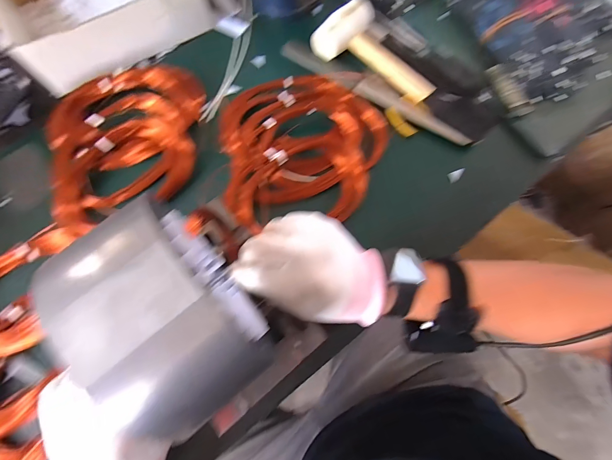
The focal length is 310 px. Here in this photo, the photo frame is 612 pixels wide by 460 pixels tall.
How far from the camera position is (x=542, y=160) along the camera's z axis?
1.311 feet

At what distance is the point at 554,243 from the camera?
723 millimetres

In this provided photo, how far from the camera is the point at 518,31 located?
42.3 cm

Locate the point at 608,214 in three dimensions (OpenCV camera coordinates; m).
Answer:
(0.995, -0.052, 1.004)

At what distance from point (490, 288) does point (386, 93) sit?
28.3cm

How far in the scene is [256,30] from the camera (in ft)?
1.498

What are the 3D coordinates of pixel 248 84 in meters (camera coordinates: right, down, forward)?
(-0.081, -0.205, 0.433)

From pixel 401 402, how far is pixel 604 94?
1.645 ft

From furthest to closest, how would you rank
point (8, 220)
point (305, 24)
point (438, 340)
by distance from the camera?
point (305, 24), point (8, 220), point (438, 340)

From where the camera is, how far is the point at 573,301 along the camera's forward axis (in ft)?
0.946

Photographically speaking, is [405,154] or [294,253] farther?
[405,154]

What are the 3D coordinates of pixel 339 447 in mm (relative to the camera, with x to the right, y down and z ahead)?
(43, 279, 392)

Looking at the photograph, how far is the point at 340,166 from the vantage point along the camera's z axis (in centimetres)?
37.9

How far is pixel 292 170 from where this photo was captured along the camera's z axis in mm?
385

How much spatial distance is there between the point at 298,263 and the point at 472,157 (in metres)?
0.312

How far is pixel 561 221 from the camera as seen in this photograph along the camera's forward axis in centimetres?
114.1

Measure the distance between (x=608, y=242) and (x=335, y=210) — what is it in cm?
125.7

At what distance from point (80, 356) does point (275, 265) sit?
13.5 cm

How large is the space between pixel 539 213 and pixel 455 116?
94.3 cm

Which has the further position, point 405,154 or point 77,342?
point 405,154

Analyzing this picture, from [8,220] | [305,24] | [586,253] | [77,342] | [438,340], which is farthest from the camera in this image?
[586,253]

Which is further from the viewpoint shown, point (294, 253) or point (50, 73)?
point (50, 73)

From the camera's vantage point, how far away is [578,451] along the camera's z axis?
0.988 meters
